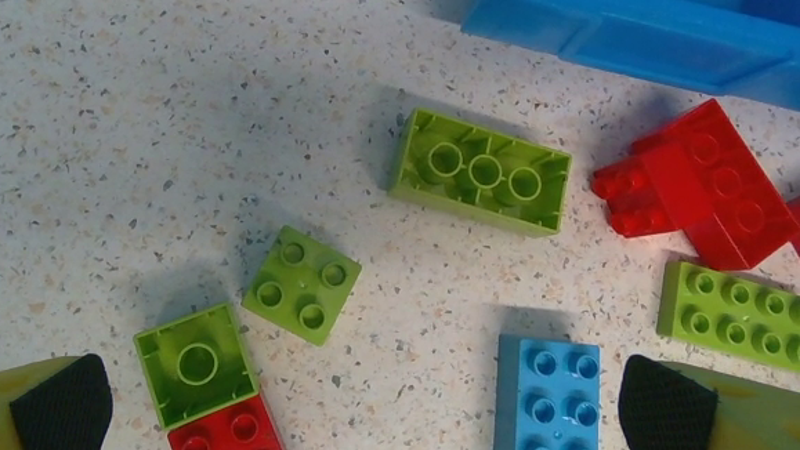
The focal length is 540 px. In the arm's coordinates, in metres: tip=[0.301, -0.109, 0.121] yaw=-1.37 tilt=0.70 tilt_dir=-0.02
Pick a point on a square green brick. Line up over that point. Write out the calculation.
Square green brick: pixel (303, 283)
Spot straight below the gripper: (316, 346)
Error right in the image ≈ -0.005 m
Error up in the image ≈ 0.020 m
Image right, in the arm's axes = (cos(yaw), sin(yaw)) = (cos(-1.37), sin(-1.37)) = (0.199, -0.980)
Image up, in the arm's axes = (-sin(yaw), cos(yaw)) = (0.980, 0.199)
Move = error right × image right + error up × image up = -0.005 × (0.199, -0.980) + 0.020 × (0.980, 0.199) = (0.019, 0.009) m
Target = tip + move = (0.301, -0.109) + (0.019, 0.009) = (0.320, -0.100) m
Distance to move = √(0.019² + 0.009²) = 0.021 m
Lined up before moving (within 0.02 m)? 0.021 ≥ 0.02, so no
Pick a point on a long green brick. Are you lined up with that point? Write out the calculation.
Long green brick: pixel (482, 171)
Spot straight below the gripper: (316, 346)
Error right in the image ≈ 0.063 m
Error up in the image ≈ 0.065 m
Image right, in the arm's axes = (cos(yaw), sin(yaw)) = (cos(-1.37), sin(-1.37)) = (0.199, -0.980)
Image up, in the arm's axes = (-sin(yaw), cos(yaw)) = (0.980, 0.199)
Move = error right × image right + error up × image up = 0.063 × (0.199, -0.980) + 0.065 × (0.980, 0.199) = (0.076, -0.049) m
Target = tip + move = (0.301, -0.109) + (0.076, -0.049) = (0.377, -0.158) m
Distance to move = √(0.076² + (-0.049)²) = 0.090 m
Lined up (within 0.02 m)? 0.090 ≥ 0.02, so no
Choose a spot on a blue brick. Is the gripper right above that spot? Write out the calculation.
Blue brick: pixel (547, 425)
Spot straight below the gripper: (316, 346)
Error right in the image ≈ 0.082 m
Error up in the image ≈ -0.028 m
Image right, in the arm's axes = (cos(yaw), sin(yaw)) = (cos(-1.37), sin(-1.37)) = (0.199, -0.980)
Image up, in the arm's axes = (-sin(yaw), cos(yaw)) = (0.980, 0.199)
Move = error right × image right + error up × image up = 0.082 × (0.199, -0.980) + (-0.028) × (0.980, 0.199) = (-0.011, -0.086) m
Target = tip + move = (0.301, -0.109) + (-0.011, -0.086) = (0.290, -0.195) m
Distance to move = √((-0.011)² + (-0.086)²) = 0.087 m
Lined up (within 0.02 m)? 0.087 ≥ 0.02, so no
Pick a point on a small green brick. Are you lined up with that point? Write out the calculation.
Small green brick: pixel (196, 363)
Spot straight below the gripper: (316, 346)
Error right in the image ≈ -0.039 m
Error up in the image ≈ -0.005 m
Image right, in the arm's axes = (cos(yaw), sin(yaw)) = (cos(-1.37), sin(-1.37)) = (0.199, -0.980)
Image up, in the arm's axes = (-sin(yaw), cos(yaw)) = (0.980, 0.199)
Move = error right × image right + error up × image up = -0.039 × (0.199, -0.980) + (-0.005) × (0.980, 0.199) = (-0.013, 0.037) m
Target = tip + move = (0.301, -0.109) + (-0.013, 0.037) = (0.288, -0.072) m
Distance to move = √((-0.013)² + 0.037²) = 0.039 m
Lined up (within 0.02 m)? 0.039 ≥ 0.02, so no
